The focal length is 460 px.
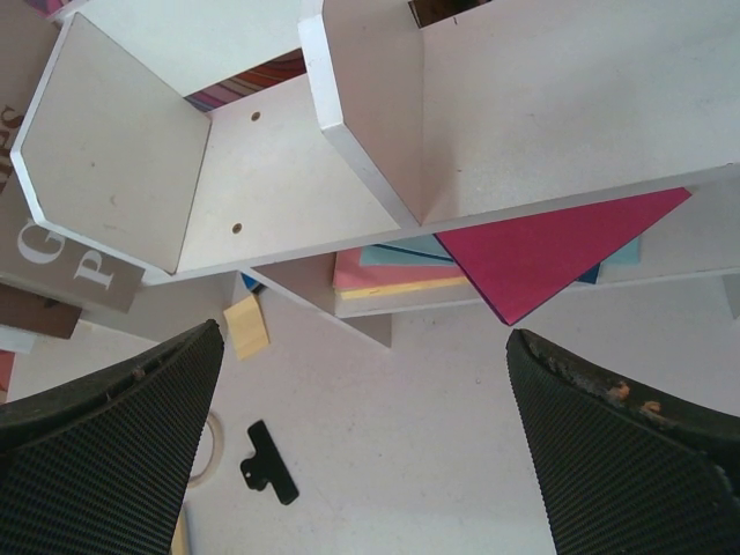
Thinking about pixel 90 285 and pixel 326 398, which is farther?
pixel 326 398

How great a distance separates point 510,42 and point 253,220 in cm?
19.1

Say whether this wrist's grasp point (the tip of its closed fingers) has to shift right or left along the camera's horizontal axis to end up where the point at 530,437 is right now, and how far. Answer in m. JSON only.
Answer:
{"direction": "right", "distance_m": 0.048}

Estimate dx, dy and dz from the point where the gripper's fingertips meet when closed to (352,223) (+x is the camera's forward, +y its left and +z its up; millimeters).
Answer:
(119, 8, 52)

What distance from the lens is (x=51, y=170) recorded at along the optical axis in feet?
0.850

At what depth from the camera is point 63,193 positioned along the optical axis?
26.3 cm

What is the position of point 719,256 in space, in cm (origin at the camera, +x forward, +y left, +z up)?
(29.2, -22.6, 1.7)

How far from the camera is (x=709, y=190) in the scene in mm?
306

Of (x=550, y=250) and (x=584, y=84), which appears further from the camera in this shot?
(x=550, y=250)

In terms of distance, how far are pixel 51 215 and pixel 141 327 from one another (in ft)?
0.906

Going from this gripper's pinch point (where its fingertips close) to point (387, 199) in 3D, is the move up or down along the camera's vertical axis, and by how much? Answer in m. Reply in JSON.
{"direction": "up", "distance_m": 0.057}

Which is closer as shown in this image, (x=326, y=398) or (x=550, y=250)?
(x=550, y=250)

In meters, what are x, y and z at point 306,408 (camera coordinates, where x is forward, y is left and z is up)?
(0.527, 0.071, -0.145)

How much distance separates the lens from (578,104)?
0.229 meters

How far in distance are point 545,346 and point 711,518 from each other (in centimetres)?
6.3

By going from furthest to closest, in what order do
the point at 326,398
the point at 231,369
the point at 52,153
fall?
the point at 231,369 > the point at 326,398 > the point at 52,153

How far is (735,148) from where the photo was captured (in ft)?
0.623

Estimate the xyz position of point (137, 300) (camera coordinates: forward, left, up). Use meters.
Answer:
(0.508, 0.259, -0.020)

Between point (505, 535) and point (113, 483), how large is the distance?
15.49 inches

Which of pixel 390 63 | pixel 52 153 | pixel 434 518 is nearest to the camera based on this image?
pixel 390 63

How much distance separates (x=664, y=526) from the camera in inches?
2.86

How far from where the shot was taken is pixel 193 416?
0.418 feet

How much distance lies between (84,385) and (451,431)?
0.400 meters

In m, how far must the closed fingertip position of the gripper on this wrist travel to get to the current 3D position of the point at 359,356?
0.378

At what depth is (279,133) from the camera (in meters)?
0.327

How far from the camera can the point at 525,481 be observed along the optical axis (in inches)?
15.86

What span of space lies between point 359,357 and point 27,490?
459 mm
